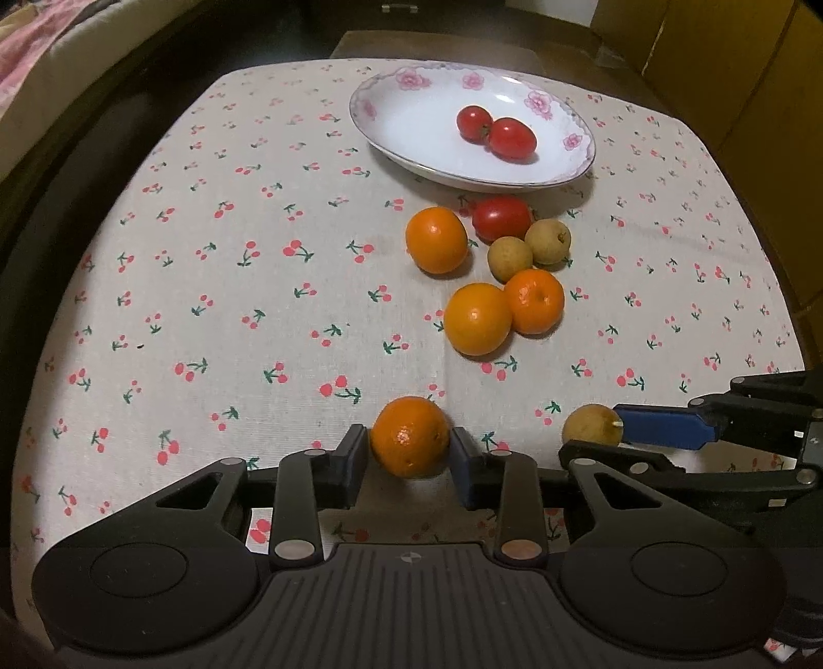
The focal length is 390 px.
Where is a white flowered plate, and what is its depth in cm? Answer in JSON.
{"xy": [407, 110], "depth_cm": 27.4}
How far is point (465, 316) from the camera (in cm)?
17.5
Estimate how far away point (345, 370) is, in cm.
18.6
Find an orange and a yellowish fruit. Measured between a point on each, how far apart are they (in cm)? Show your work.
Orange: at (478, 314), depth ≈ 17.5 cm
Yellowish fruit: at (595, 423), depth ≈ 15.8 cm
Offset across the image ≈ 7.3 cm
Depth offset = 17.5 − 15.8 = 1.7 cm
Total distance = √(offset across the image² + depth offset²) = √(7.3² + 1.7²) = 7.5 cm
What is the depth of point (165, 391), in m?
0.171
